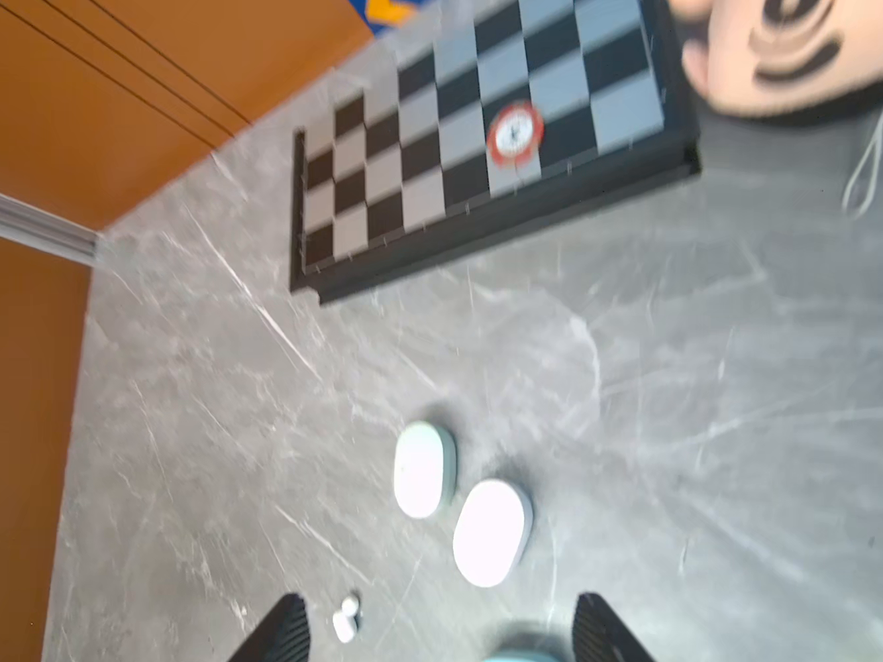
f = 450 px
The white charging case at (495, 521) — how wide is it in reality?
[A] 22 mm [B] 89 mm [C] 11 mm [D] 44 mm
[D] 44 mm
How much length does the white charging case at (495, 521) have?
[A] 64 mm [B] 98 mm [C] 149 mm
[A] 64 mm
